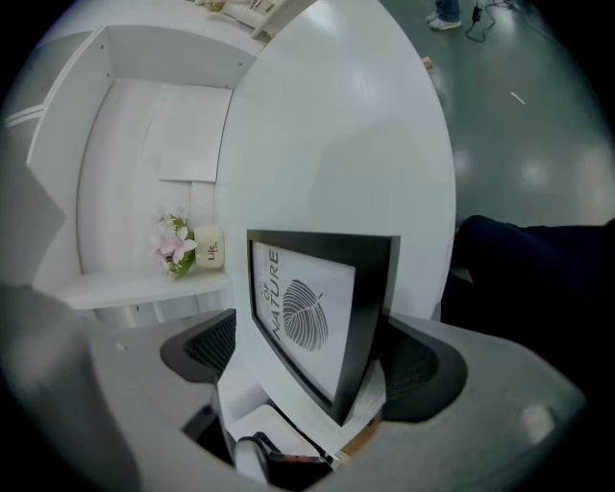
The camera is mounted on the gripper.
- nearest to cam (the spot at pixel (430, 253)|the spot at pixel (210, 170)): the spot at pixel (430, 253)
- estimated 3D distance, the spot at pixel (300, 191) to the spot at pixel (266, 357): 11 in
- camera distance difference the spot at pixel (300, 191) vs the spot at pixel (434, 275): 3 in
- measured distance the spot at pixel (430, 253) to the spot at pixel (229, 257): 14 in
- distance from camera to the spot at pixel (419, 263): 3 in
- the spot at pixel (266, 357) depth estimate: 9 in
